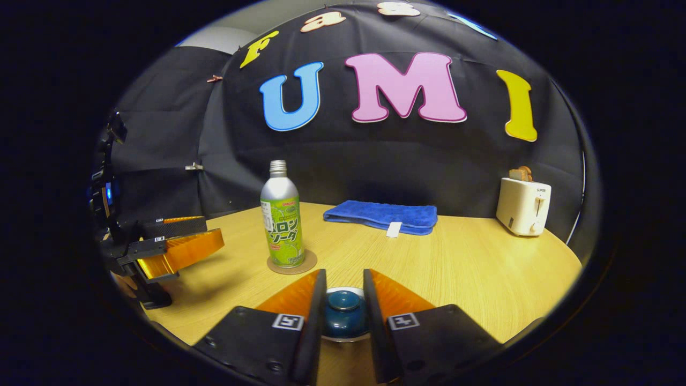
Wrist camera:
the depth at the surface at x=248, y=228?
[a] 47.3 centimeters [b] 23.6 centimeters [c] 94.7 centimeters [d] 11.8 centimeters
=> [a]
What is the depth value of the surface at x=461, y=256?
[a] 27.5 centimeters [b] 15.2 centimeters [c] 8.4 centimeters [d] 49.8 centimeters
=> [a]
So how far is the surface at x=248, y=228 from the surface at x=359, y=83?
[a] 117.3 centimeters [b] 209.4 centimeters [c] 65.7 centimeters [d] 373.9 centimeters
=> [c]
What distance separates the surface at x=240, y=183 from the camera?
[a] 168.4 centimeters [b] 332.3 centimeters [c] 85.4 centimeters
=> [c]
Say the depth of the surface at x=415, y=102.
[a] 43.1 centimeters [b] 77.5 centimeters
=> [a]
Tell me the distance between the surface at x=434, y=180 and the surface at x=415, y=102.
[a] 20.7 centimeters [b] 30.0 centimeters
=> [b]
